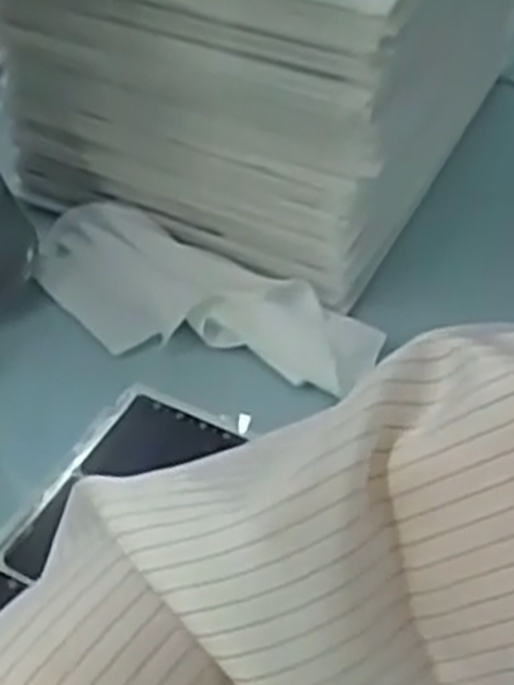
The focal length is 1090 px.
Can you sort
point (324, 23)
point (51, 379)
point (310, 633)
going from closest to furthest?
1. point (310, 633)
2. point (324, 23)
3. point (51, 379)

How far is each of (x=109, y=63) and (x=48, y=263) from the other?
0.336 ft

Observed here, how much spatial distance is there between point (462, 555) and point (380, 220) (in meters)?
0.301

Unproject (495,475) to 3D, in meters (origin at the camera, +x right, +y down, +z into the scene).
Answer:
(0.049, 0.028, 0.227)

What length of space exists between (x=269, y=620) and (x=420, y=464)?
1.82 inches

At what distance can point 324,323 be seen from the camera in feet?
1.677

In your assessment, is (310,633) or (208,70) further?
(208,70)

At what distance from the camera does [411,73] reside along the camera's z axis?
47.9 centimetres

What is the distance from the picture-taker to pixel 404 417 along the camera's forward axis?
244mm

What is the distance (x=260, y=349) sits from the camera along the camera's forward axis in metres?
0.505

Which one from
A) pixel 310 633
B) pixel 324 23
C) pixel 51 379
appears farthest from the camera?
pixel 51 379

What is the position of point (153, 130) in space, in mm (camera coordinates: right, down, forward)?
(-49, -100, 518)

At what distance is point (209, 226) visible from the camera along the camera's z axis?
1.757ft

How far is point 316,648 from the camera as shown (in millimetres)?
227

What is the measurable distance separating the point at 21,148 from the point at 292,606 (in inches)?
15.49

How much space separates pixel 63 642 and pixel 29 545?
0.611 feet

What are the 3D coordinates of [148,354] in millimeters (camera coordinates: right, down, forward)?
(-50, 6, 503)

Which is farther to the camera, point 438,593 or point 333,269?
point 333,269

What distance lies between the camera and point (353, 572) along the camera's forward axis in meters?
0.230

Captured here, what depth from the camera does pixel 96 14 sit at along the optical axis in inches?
19.50

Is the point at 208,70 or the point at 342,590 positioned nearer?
the point at 342,590

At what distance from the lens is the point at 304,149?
1.586 feet

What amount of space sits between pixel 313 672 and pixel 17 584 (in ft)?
0.655
